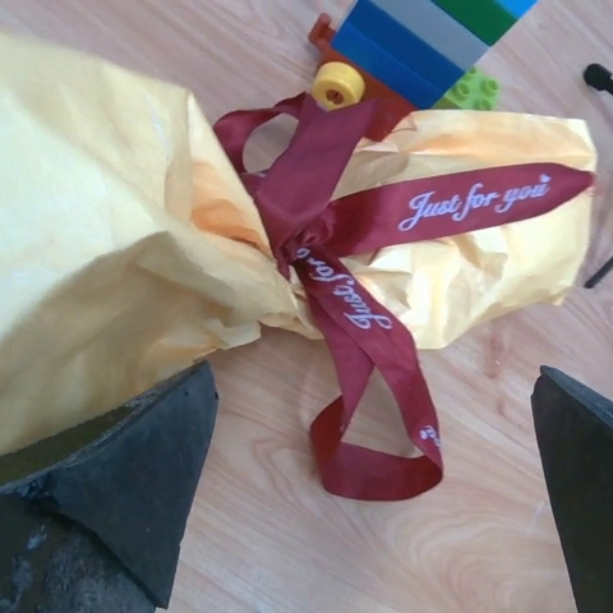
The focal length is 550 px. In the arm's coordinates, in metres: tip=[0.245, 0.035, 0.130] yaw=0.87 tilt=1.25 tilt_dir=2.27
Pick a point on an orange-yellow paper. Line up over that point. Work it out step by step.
Orange-yellow paper: pixel (51, 264)
Going straight down, the gripper lands at: (251, 422)
Offset right in the picture ≈ -0.077 m
Offset up in the picture ≈ 0.006 m
Picture right, in the arm's axes = (cos(yaw), sin(yaw)) = (cos(0.87), sin(0.87)) = (0.645, 0.764)
Picture up, in the arm's axes = (-sin(yaw), cos(yaw)) = (-0.764, 0.645)
Move = offset right × picture right + offset up × picture up = -0.077 × (0.645, 0.764) + 0.006 × (-0.764, 0.645) = (-0.054, -0.055) m
New position = tip + move = (0.245, 0.035) + (-0.054, -0.055) = (0.191, -0.020) m
Distance to move = √((-0.054)² + (-0.055)²) = 0.077 m
Lined up before the move (within 0.02 m)? 0.077 ≥ 0.02, so no
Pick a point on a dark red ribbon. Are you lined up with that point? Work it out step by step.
Dark red ribbon: pixel (322, 229)
Going straight down, the gripper lands at: (251, 422)
Offset right in the picture ≈ 0.007 m
Offset up in the picture ≈ 0.074 m
Picture right, in the arm's axes = (cos(yaw), sin(yaw)) = (cos(0.87), sin(0.87)) = (0.645, 0.764)
Picture up, in the arm's axes = (-sin(yaw), cos(yaw)) = (-0.764, 0.645)
Move = offset right × picture right + offset up × picture up = 0.007 × (0.645, 0.764) + 0.074 × (-0.764, 0.645) = (-0.052, 0.053) m
New position = tip + move = (0.245, 0.035) + (-0.052, 0.053) = (0.193, 0.088) m
Distance to move = √((-0.052)² + 0.053²) = 0.074 m
Lined up (within 0.02 m)? 0.074 ≥ 0.02, so no
